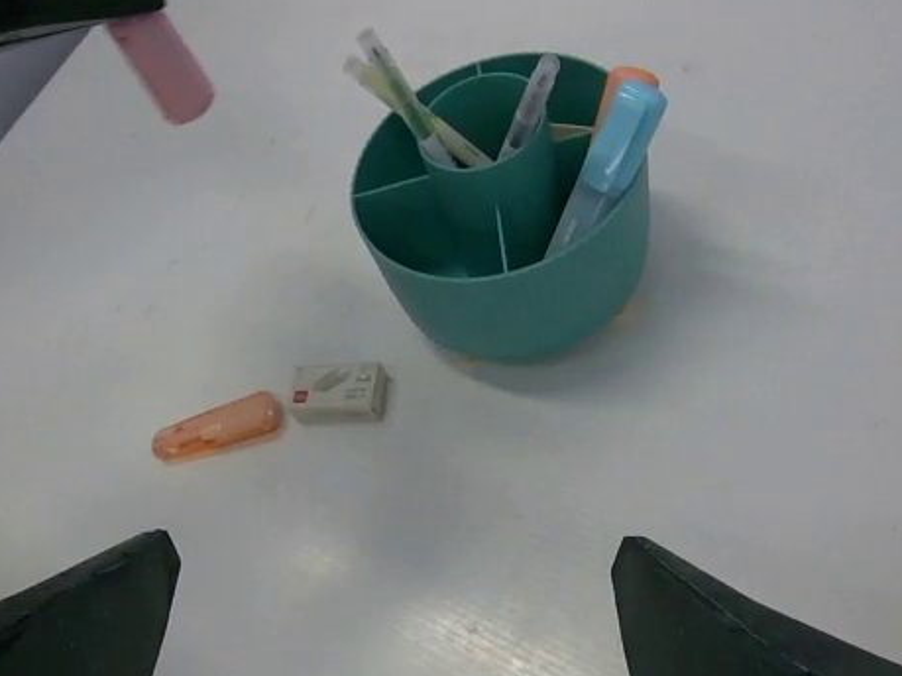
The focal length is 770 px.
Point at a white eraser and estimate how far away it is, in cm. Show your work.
Location: (335, 392)
Edge pixels: (288, 395), (385, 389)
Apparent span = sqrt((385 - 288)**2 + (395 - 389)**2) = 97 px
True span ~ 5.8 cm
Depth = focal length * true span / apparent span = 770 * 5.8 / 97 = 46.0 cm
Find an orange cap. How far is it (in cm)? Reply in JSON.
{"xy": [627, 73], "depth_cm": 33.5}
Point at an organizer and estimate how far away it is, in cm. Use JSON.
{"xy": [452, 236], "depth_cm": 40.6}
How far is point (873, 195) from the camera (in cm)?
41.2
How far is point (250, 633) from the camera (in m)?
0.41
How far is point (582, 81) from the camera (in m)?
0.39
